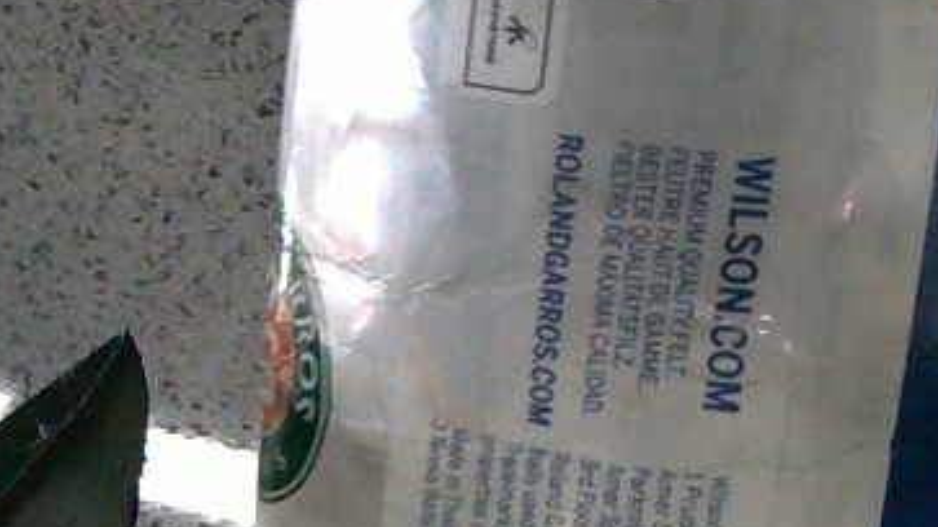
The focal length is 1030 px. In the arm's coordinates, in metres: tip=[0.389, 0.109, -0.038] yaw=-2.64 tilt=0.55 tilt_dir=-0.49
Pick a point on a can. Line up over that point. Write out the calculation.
Can: at (678, 133)
Where the gripper would land: (552, 372)
Gap right in the picture ≈ 0.013 m
Gap up in the picture ≈ 0.025 m
Picture right, in the arm's axes = (cos(yaw), sin(yaw)) = (cos(-2.64), sin(-2.64)) = (-0.877, -0.481)
Picture up, in the arm's axes = (-sin(yaw), cos(yaw)) = (0.481, -0.877)
Move = gap right × picture right + gap up × picture up = 0.013 × (-0.877, -0.481) + 0.025 × (0.481, -0.877) = (0.001, -0.028) m
Target = tip + move = (0.389, 0.109) + (0.001, -0.028) = (0.390, 0.081) m
Length of the move = √(0.001² + (-0.028)²) = 0.028 m
Already lined up (within 0.02 m)? 0.028 ≥ 0.02, so no
